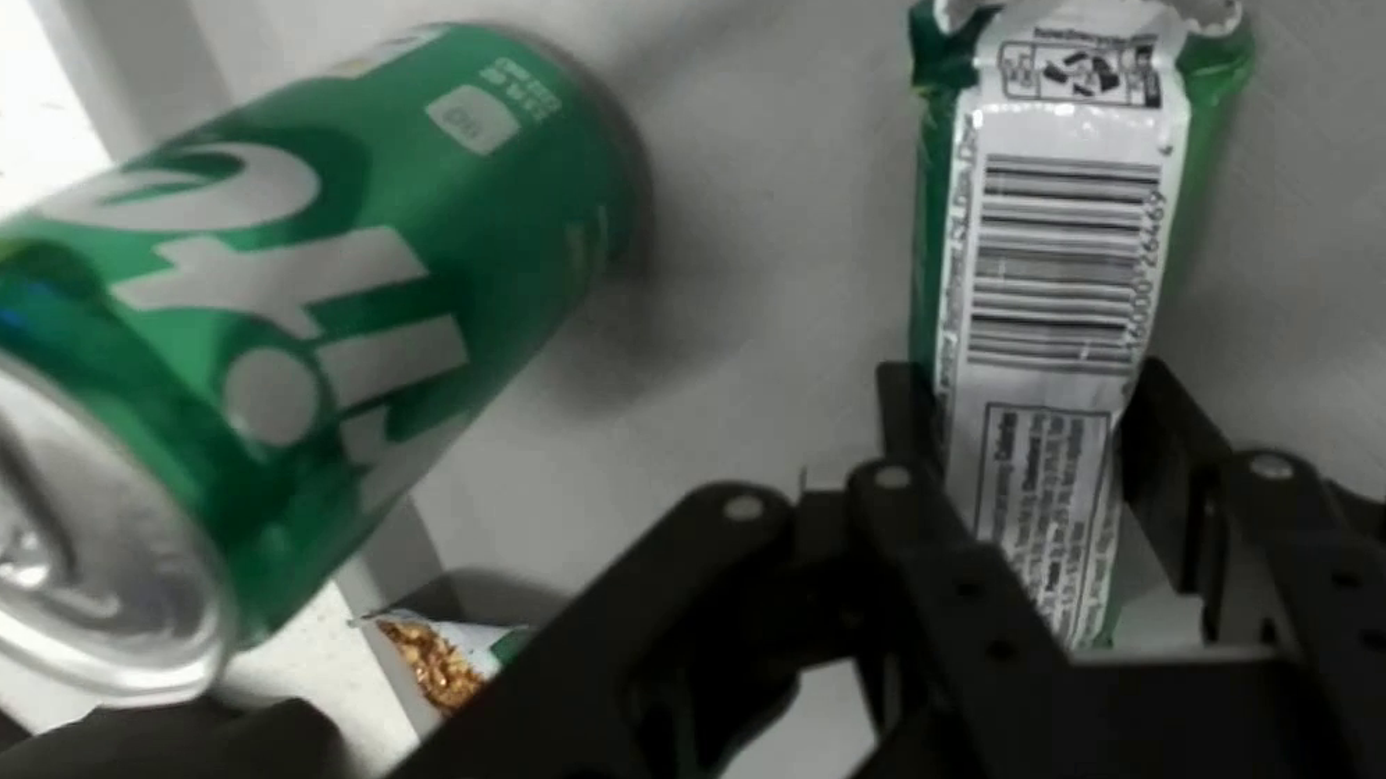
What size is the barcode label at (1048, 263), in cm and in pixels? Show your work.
Real size ≈ 2.6 cm
Edge pixels: (974, 259), (1157, 270)
Size in the image = sqrt((1157 - 974)^2 + (270 - 259)^2) = 183 px
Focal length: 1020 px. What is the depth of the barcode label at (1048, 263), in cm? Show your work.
Depth = focal length * real size / size in the image = 1020 * 2.6 / 183 = 14.5 cm
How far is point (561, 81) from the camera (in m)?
0.17
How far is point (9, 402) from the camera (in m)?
0.10
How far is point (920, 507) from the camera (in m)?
0.12
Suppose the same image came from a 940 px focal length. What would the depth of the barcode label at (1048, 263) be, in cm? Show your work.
Depth = focal length * real size / size in the image = 940 * 2.6 / 183 = 13.4 cm
